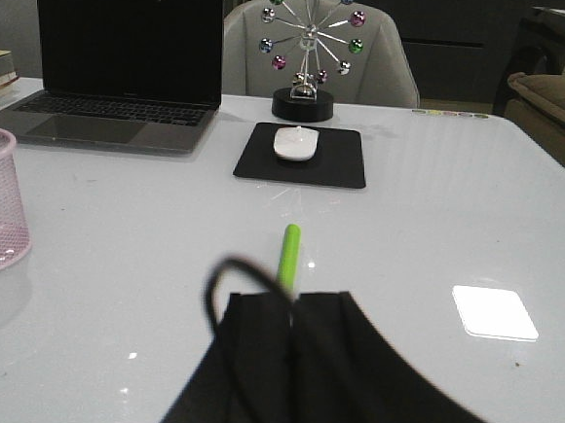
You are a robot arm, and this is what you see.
### Quick one: depth of the spot at (96, 286)?
Approximately 38.9 cm

### Where along the depth axis is the green pen seen at (287, 258), counting from the camera?
Approximately 41.9 cm

### Depth check: which is nearer the camera, the spot at (273, 52) or the spot at (547, 104)?
The spot at (273, 52)

### please estimate depth for the spot at (337, 363)
Approximately 9.0 cm

### depth of the spot at (6, 70) relative to the spot at (161, 349), how much more
Approximately 44.6 cm

### I'd like the distance from the camera to the spot at (529, 71).
Approximately 188.7 cm

